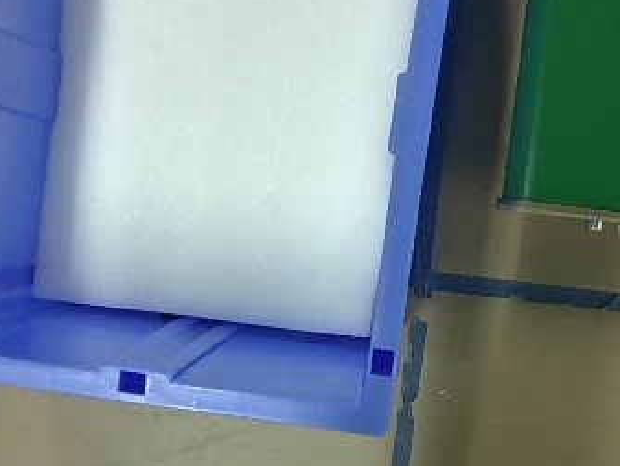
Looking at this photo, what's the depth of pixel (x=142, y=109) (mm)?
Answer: 441 mm
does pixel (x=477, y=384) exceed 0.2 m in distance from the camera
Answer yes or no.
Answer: yes
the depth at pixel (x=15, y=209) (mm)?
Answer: 421 mm
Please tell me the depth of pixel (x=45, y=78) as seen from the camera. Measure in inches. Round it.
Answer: 17 in
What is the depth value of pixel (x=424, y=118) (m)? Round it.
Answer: 0.32 m
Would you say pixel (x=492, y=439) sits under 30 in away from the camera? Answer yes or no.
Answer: yes
